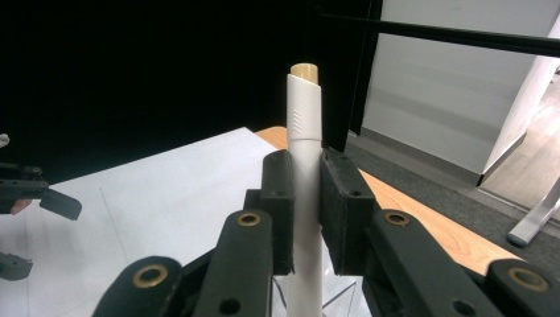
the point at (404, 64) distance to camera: 1.6 metres
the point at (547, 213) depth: 1.3 metres
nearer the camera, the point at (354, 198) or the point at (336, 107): the point at (354, 198)
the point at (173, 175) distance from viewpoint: 0.5 metres
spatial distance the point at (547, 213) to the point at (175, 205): 1.6 metres
